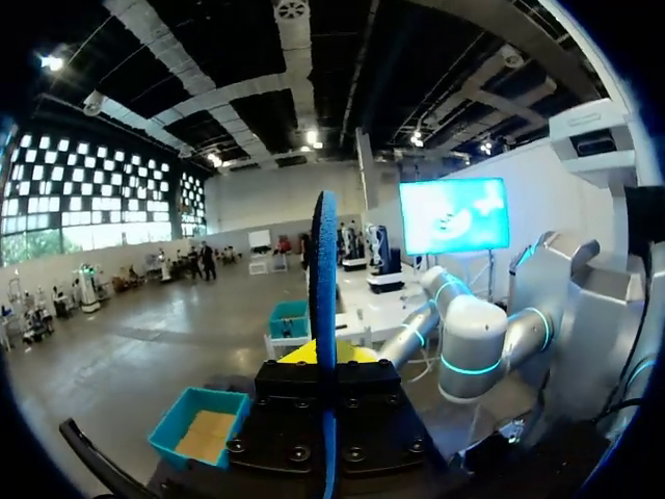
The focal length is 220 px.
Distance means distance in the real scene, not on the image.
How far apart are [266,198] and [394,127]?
5.743 m

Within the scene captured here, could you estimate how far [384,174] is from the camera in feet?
25.816

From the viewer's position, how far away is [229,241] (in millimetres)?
8497

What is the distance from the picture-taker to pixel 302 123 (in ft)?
21.725

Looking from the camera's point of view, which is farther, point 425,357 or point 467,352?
point 425,357

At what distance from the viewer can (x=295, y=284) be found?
611.4 cm

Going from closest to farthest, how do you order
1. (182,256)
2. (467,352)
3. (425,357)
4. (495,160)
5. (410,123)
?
(467,352) → (425,357) → (495,160) → (410,123) → (182,256)

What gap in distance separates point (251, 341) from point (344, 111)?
7.045 m

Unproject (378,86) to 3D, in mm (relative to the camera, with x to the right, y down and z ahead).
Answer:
(1299, -4559, 4589)

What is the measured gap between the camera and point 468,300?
348 millimetres

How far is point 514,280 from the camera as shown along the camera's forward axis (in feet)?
6.893

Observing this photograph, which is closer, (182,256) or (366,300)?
(366,300)

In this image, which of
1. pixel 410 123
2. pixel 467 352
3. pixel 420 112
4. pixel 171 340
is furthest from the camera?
pixel 410 123

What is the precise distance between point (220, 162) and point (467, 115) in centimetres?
994.7

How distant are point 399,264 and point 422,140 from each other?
5.993m

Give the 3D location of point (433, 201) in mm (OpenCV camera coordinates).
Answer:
(896, -466, 1728)

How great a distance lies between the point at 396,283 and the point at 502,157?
3.006 m

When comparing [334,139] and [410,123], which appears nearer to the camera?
[410,123]

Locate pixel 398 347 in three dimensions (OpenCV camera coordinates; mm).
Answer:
(194, 267, 572)

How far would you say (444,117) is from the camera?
591.3cm

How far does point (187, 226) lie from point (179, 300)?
4.466m

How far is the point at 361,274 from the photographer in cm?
572.9

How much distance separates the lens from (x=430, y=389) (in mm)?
1543
